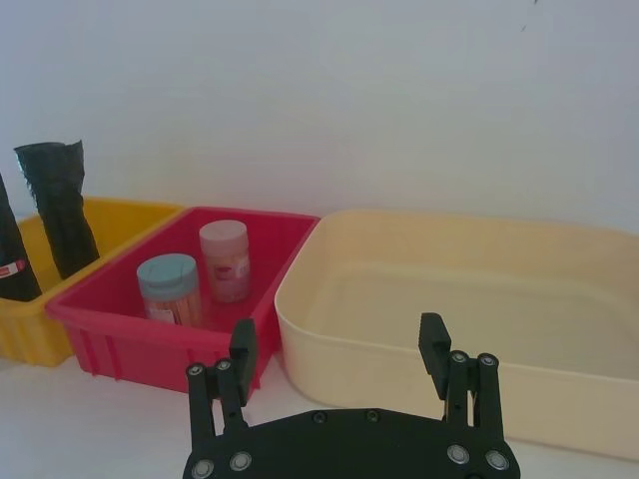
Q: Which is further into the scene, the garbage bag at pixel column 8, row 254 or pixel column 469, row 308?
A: pixel column 469, row 308
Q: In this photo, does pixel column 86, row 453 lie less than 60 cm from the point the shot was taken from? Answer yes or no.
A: Yes
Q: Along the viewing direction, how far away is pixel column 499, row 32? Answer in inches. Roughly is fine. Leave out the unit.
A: 16
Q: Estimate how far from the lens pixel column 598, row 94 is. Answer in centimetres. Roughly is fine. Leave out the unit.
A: 40
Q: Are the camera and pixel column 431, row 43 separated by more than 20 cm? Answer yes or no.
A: Yes
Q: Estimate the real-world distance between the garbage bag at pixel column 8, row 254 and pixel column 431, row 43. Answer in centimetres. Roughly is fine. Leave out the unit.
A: 46
